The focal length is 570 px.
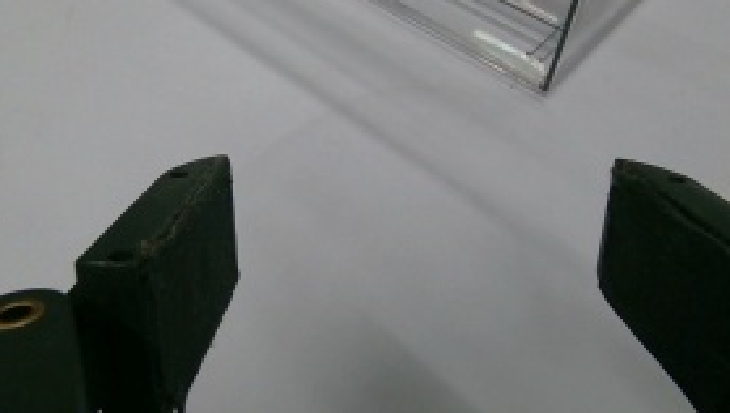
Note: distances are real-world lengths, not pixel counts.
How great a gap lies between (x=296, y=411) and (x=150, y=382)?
74 mm

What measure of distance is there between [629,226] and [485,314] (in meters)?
0.067

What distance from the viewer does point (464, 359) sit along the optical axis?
145mm

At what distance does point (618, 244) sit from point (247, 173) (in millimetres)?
117

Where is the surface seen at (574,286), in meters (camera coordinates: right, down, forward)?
(0.057, 0.022, 0.156)

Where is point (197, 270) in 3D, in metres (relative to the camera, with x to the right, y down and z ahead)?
(-0.024, 0.009, 0.082)

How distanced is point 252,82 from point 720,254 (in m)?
0.163

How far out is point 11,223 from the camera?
6.72 inches

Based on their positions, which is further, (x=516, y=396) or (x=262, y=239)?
(x=262, y=239)

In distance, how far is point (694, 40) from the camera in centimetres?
21.0

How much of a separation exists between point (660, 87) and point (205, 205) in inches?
6.87

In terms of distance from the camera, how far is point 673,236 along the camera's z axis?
8.1 cm

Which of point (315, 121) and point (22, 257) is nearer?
point (22, 257)

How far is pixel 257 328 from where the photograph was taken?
0.495 feet

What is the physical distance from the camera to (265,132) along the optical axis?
18.8 centimetres

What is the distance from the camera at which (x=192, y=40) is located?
21.5 cm

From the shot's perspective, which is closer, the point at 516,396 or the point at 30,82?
the point at 516,396

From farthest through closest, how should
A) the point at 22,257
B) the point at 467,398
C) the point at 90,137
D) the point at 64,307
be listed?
the point at 90,137
the point at 22,257
the point at 467,398
the point at 64,307

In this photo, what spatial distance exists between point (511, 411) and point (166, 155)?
0.418ft

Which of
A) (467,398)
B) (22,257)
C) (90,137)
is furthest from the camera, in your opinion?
(90,137)

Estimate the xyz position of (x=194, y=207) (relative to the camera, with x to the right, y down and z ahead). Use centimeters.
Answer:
(-2.4, 0.0, 8.1)

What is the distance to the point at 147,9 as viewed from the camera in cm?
22.7

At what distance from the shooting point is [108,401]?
72mm
